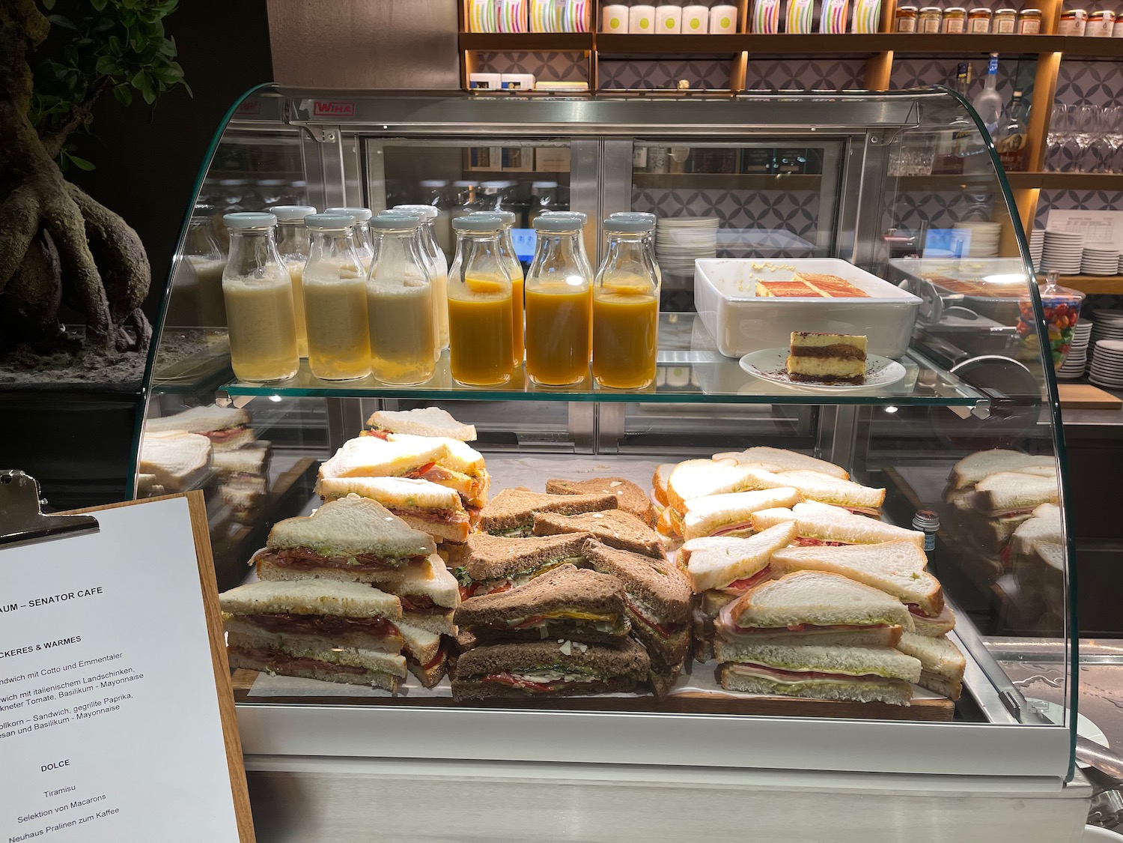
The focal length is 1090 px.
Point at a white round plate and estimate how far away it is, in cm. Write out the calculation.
Location: (778, 371)
Endpoints: (741, 366), (903, 377)
Span in the image = sqrt((903 - 741)**2 + (377 - 366)**2) = 162 px
Real span ~ 13.2 cm
Distance from the camera = focal length * real span / span in the image = 1090 * 13.2 / 162 = 88.8 cm
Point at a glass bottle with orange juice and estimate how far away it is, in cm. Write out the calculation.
Location: (627, 308)
Endpoints: (624, 387), (629, 218)
Span in the image = sqrt((629 - 624)**2 + (387 - 218)**2) = 169 px
Real span ~ 13.3 cm
Distance from the camera = focal length * real span / span in the image = 1090 * 13.3 / 169 = 85.8 cm
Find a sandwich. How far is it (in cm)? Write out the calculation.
Location: (549, 669)
Endpoints: (453, 676), (650, 665)
Span in the image = sqrt((650 - 453)**2 + (676 - 665)**2) = 197 px
Real span ~ 16.5 cm
Distance from the camera = focal length * real span / span in the image = 1090 * 16.5 / 197 = 91.3 cm
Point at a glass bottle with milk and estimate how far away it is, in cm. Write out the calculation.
Location: (258, 303)
Endpoints: (245, 213), (267, 381)
Span in the image = sqrt((267 - 245)**2 + (381 - 213)**2) = 169 px
Real span ~ 13.5 cm
Distance from the camera = focal length * real span / span in the image = 1090 * 13.5 / 169 = 87.1 cm
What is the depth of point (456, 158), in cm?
106.5
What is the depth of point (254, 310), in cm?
85.6
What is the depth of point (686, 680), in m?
0.92
